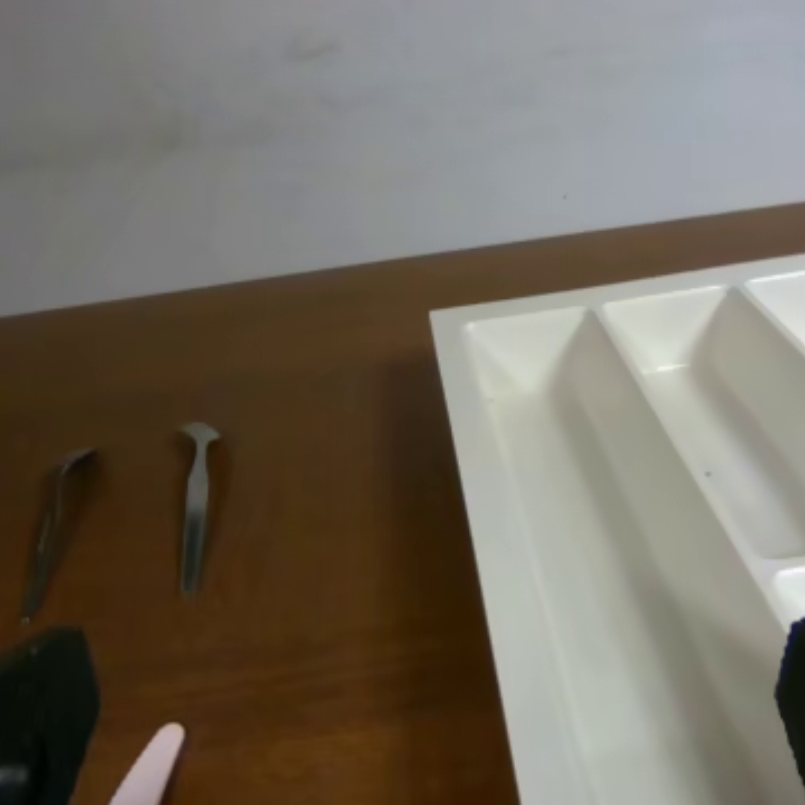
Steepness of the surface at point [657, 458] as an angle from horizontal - 83 degrees
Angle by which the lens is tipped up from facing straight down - 56 degrees
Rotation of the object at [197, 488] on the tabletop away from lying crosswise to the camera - 77 degrees
